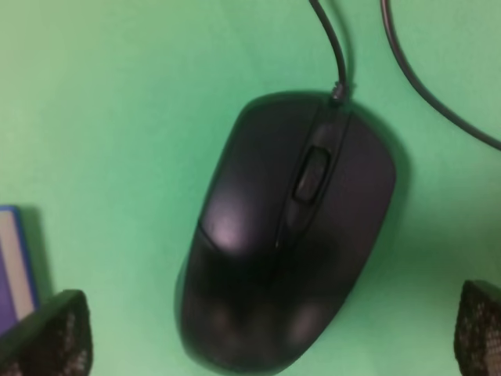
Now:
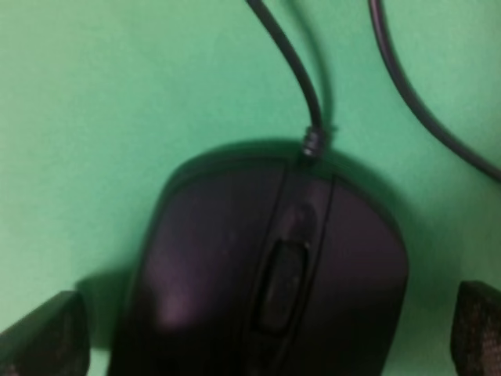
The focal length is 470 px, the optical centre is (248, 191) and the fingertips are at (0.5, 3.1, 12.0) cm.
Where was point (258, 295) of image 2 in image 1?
[299, 179]
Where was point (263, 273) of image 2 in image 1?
[303, 165]
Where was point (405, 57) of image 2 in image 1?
[404, 42]
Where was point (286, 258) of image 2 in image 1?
[316, 157]
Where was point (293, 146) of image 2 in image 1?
[325, 94]
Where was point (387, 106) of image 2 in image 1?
[390, 74]
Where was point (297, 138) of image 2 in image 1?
[329, 90]
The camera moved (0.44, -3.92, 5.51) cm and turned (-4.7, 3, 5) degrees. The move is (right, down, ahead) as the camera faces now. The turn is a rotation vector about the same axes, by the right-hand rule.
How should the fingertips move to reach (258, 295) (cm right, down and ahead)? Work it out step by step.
Match in image 1: (299, 179)
Lens distortion: small
With the camera's turn undone = (299, 179) rotated by (4.7, -3, -5) degrees = (272, 137)
Shift in y = 137 - 295 = -158 px
Pixels from centre = 137 - 191 = -54 px
Depth = (focal length * move down - pixels from centre * move ahead) / shift = (470 * (-3.92) - (-54) * 5.51) / (-158) = (-1842.4 - (-297.54)) / (-158) = -1544.86 / (-158) = 9.8 cm
Right of the camera = (x - centre x) * depth / focal length = (258 - 248) * 9.8 / 470 = 0.2 cm
Down from the camera = (y - centre y) * depth / focal length = (295 - 191) * 9.8 / 470 = 2.2 cm
Offset = (right, down, depth) - fingertips = (0.2, 2.2, 9.8) - (0.5, 3.1, 12.0) = (-0.3, -0.9, -2.2) cm
Between the fingers? maybe
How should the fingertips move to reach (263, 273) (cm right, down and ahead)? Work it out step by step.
Match in image 1: (303, 165)
Lens distortion: small
With the camera's turn undone = (303, 165) rotated by (4.7, -3, -5) degrees = (274, 123)
Shift in y = 123 - 273 = -150 px
Pixels from centre = 123 - 191 = -68 px
Depth = (focal length * move down - pixels from centre * move ahead) / shift = (470 * (-3.92) - (-68) * 5.51) / (-150) = (-1842.4 - (-374.68)) / (-150) = -1467.72 / (-150) = 9.8 cm
Right of the camera = (x - centre x) * depth / focal length = (263 - 248) * 9.8 / 470 = 0.3 cm
Down from the camera = (y - centre y) * depth / focal length = (273 - 191) * 9.8 / 470 = 1.7 cm
Offset = (right, down, depth) - fingertips = (0.3, 1.7, 9.8) - (0.5, 3.1, 12.0) = (-0.2, -1.4, -2.2) cm
Between the fingers? no
